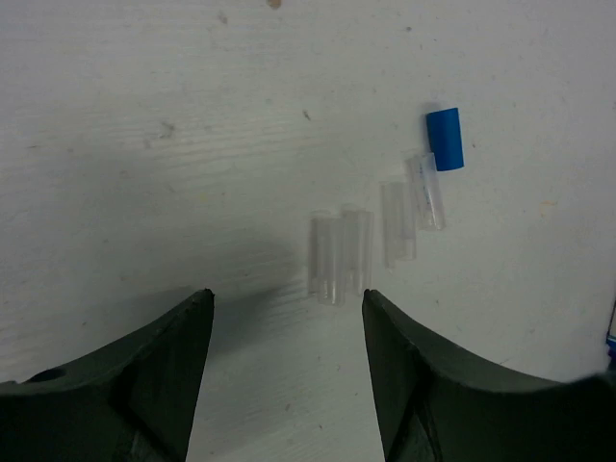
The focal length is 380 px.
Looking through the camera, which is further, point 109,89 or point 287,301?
point 287,301

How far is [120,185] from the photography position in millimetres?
137

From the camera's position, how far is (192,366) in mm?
113

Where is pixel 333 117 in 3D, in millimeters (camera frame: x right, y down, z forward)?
(9, -53, 172)

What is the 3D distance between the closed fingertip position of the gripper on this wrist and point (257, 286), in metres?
0.024

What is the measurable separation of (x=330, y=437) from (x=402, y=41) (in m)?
0.204

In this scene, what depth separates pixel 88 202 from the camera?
0.133m

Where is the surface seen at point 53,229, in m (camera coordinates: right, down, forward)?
(-0.091, -0.002, 0.129)

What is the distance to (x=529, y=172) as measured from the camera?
0.240m

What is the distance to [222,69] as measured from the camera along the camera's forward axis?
14.8 centimetres

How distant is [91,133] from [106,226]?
0.033 meters

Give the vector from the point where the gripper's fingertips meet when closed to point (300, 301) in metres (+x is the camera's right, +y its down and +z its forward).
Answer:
(0.002, 0.007, 0.028)

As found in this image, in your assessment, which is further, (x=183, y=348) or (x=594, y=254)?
(x=594, y=254)

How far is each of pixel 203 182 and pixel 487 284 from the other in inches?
7.19

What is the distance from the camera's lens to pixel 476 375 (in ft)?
0.215

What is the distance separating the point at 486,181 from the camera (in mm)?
223

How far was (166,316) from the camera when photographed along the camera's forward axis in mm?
111

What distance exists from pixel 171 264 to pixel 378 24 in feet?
0.474

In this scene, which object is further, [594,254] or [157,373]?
[594,254]

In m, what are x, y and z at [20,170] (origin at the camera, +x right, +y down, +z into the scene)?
(-0.097, -0.021, 0.123)

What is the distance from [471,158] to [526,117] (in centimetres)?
5.4

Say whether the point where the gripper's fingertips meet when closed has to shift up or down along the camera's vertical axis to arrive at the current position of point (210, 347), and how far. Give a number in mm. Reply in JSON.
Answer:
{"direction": "down", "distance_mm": 24}

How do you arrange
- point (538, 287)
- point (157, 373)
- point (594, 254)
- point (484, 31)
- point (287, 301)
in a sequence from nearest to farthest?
point (157, 373), point (287, 301), point (484, 31), point (538, 287), point (594, 254)

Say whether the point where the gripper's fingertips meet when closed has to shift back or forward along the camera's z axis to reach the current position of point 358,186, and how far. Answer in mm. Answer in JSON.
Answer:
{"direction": "forward", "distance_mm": 35}

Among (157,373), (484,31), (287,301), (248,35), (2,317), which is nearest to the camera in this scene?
(157,373)

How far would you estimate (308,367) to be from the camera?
0.600 ft

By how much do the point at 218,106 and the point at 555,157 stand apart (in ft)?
0.739
